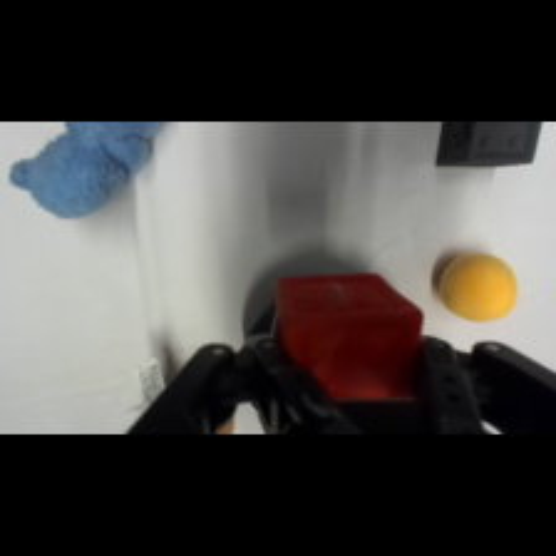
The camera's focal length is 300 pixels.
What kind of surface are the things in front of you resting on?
They are resting on a plain white surface, which looks like cloth with a few creases.
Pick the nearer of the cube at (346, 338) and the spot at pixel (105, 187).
the cube at (346, 338)
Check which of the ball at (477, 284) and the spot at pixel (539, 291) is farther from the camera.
the spot at pixel (539, 291)
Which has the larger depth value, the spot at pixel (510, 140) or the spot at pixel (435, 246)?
the spot at pixel (435, 246)
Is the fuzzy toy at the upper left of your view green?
No, the fuzzy toy at the upper left is blue.
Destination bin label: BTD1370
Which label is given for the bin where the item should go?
BTD1370
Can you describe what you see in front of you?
Your dark gripper is at the bottom of the view, with a red block between its fingers. On the white surface beyond it are a fuzzy blue toy at the upper left, a yellow-orange ball on the right and part of a black object at the upper right.
